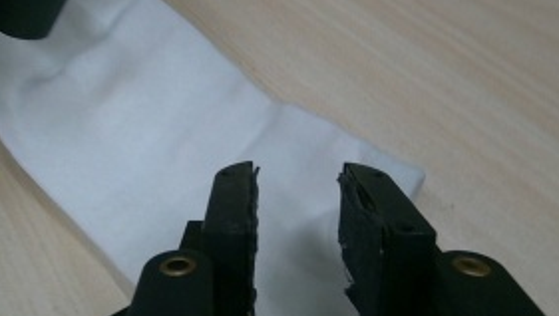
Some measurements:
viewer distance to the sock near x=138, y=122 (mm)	164
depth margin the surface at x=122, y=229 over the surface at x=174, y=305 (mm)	85
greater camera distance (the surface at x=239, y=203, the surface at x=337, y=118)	surface at x=337, y=118
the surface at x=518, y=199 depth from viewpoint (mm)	149
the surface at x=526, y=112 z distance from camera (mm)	164
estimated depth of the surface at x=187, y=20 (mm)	187
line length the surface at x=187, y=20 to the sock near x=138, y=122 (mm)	53
